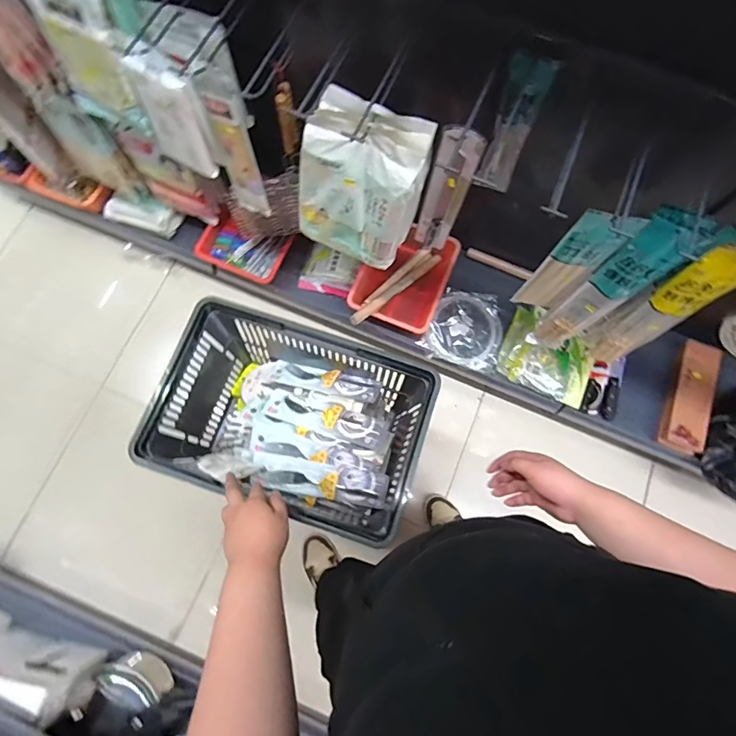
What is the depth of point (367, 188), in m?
0.83
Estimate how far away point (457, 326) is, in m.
1.41
